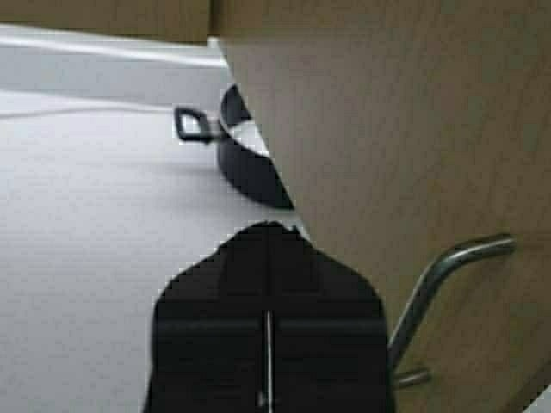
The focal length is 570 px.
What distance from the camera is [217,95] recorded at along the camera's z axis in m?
0.964

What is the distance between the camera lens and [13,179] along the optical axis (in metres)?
0.835

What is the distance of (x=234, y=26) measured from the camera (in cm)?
52.4

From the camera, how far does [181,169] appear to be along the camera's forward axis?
893 millimetres

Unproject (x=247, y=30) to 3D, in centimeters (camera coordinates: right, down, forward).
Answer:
(-2.6, -16.7, 49.5)

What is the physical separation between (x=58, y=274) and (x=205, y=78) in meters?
0.400

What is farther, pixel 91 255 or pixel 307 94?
pixel 91 255

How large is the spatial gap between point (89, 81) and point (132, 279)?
1.287 feet

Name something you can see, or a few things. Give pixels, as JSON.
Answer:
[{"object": "bar handle", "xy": [439, 275]}]

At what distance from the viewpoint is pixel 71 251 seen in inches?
29.82

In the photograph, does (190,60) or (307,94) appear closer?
(307,94)

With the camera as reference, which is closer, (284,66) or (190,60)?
(284,66)

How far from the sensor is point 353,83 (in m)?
0.334

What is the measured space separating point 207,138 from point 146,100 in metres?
0.213

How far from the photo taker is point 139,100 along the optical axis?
97.2 centimetres

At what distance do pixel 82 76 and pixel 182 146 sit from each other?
203 mm

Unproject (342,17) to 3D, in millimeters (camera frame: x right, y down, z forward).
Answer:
(39, -123, 341)

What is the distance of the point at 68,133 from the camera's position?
918 millimetres
